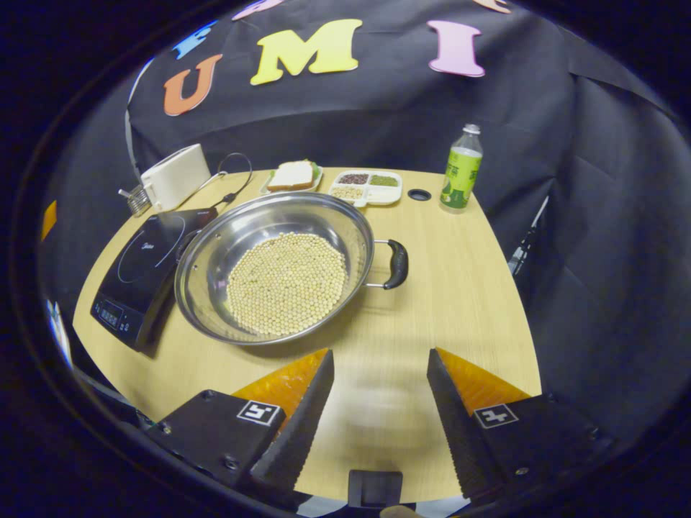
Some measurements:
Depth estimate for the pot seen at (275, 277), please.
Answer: ~13.8 inches
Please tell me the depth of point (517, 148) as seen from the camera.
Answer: ~20.5 inches
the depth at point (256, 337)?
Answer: ~9.7 inches
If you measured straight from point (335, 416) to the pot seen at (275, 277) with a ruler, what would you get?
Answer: ~9.5 inches
